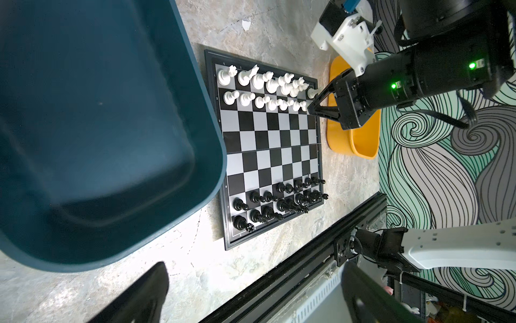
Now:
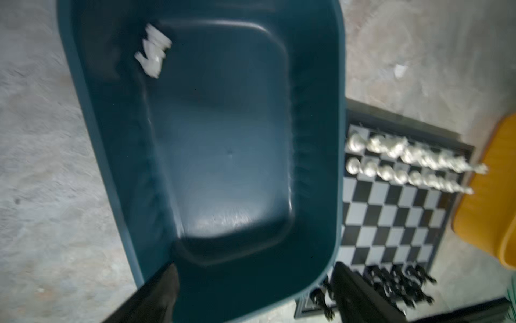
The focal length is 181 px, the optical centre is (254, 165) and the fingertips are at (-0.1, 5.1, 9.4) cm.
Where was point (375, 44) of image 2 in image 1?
[218, 3]
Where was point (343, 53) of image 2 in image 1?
out of view
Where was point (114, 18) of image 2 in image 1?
out of view
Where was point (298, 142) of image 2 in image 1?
[171, 81]
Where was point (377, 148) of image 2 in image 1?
[243, 80]
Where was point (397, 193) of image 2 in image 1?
[275, 119]
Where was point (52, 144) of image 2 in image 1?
out of view
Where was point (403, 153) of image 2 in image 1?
[266, 85]
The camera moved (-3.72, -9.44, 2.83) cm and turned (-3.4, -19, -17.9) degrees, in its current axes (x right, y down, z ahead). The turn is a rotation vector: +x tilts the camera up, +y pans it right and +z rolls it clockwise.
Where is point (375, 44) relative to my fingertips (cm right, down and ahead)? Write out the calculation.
Match in image 1: (218, 3)
Lens distortion: small, but non-square pixels can throw off triangulation
Estimated depth ~ 21.0 cm
Right of the camera ~ 14.1 cm
Down from the camera ~ -13.2 cm
Offset = (right, down, depth) - fingertips = (14.1, -13.2, 21.0) - (-0.1, 5.1, 9.4) = (14.2, -18.3, 11.6) cm
Between the fingers? no
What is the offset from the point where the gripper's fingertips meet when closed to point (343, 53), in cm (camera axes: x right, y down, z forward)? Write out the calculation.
Match in image 1: out of view, so can't triangulate
Estimated depth ~ 12.7 cm
Right of the camera ~ 6.3 cm
Down from the camera ~ -7.4 cm
Offset = (right, down, depth) - fingertips = (6.3, -7.4, 12.7) - (-0.1, 5.1, 9.4) = (6.4, -12.5, 3.3) cm
Between the fingers? no
